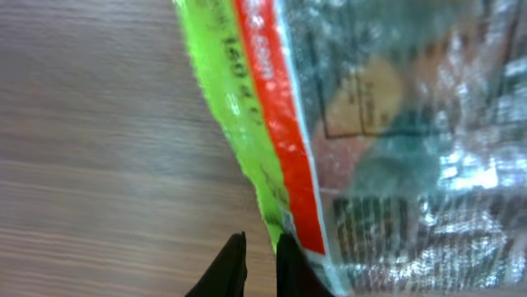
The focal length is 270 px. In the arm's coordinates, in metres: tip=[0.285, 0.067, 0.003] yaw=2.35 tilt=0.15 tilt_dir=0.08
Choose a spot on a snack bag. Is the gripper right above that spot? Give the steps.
Snack bag: at (371, 124)
Spot straight below the gripper: (263, 225)
Error right in the picture ≈ 0.032 m
Error up in the picture ≈ 0.043 m
Picture right, in the arm's axes = (cos(yaw), sin(yaw)) = (cos(2.35), sin(2.35)) = (-0.703, 0.711)
Picture up, in the arm's axes = (-sin(yaw), cos(yaw)) = (-0.711, -0.703)
Move = error right * picture right + error up * picture up = 0.032 * (-0.703, 0.711) + 0.043 * (-0.711, -0.703) = (-0.053, -0.007) m
Target = tip + move = (0.285, 0.067) + (-0.053, -0.007) = (0.232, 0.060) m
Length of the move = sqrt((-0.053)^2 + (-0.007)^2) = 0.053 m
Lined up (within 0.02 m)? 0.053 >= 0.02, so no
